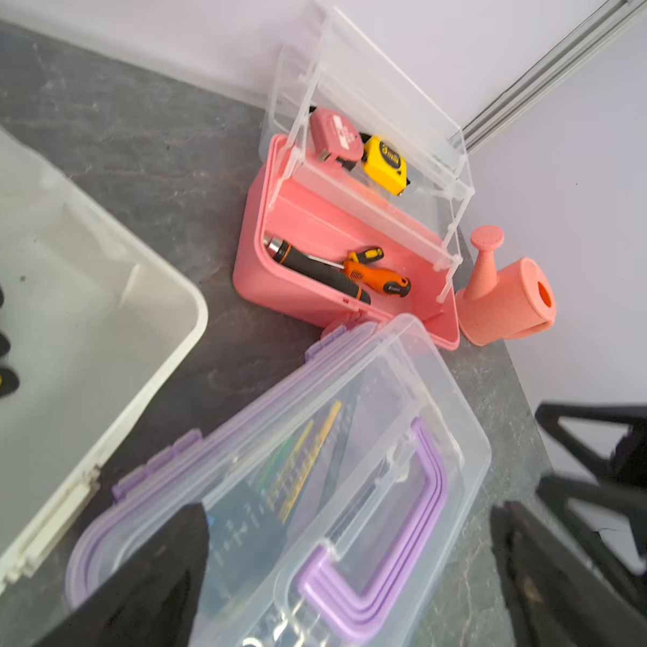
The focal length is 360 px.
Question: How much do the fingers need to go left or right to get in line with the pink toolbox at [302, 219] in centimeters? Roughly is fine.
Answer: 5 centimeters left

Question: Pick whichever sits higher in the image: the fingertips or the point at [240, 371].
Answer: The point at [240, 371]

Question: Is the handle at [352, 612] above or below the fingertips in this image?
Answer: Below

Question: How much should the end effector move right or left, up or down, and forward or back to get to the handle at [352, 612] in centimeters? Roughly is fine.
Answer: 0 centimeters right, 12 centimeters down and 4 centimeters forward

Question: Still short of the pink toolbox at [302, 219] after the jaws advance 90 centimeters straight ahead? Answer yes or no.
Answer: No

